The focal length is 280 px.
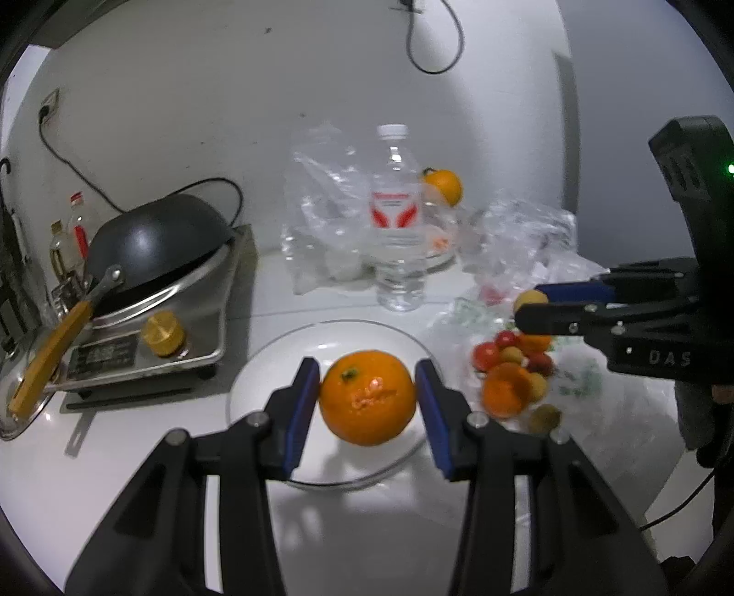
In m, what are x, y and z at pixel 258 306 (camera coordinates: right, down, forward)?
(-0.160, 0.015, 0.401)

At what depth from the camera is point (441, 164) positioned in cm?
62.5

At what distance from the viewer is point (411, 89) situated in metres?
0.52

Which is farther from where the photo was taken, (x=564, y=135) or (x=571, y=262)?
(x=564, y=135)

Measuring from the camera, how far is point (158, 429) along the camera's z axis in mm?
201

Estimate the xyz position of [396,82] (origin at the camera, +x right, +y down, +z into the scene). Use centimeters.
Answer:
(7.1, -49.1, 50.4)

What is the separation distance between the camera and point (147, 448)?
179 millimetres

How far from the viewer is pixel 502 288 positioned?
11.72 inches

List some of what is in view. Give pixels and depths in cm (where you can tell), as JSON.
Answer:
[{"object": "orange mandarin", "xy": [367, 398], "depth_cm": 10.3}, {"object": "white plate", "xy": [275, 362], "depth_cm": 25.7}, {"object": "induction cooker", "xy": [208, 319], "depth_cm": 23.5}, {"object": "clear water bottle", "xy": [397, 229]}]

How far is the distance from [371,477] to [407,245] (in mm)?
241

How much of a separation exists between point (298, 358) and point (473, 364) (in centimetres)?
17.1

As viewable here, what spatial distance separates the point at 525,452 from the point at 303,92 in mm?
656

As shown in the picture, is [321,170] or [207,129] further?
[207,129]

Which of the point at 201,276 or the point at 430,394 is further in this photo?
the point at 201,276

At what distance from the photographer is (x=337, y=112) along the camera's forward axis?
51.3 cm

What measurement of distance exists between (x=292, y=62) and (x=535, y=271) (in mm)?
611

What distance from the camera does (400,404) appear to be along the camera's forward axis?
4.12 inches

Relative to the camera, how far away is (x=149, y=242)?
0.29 meters
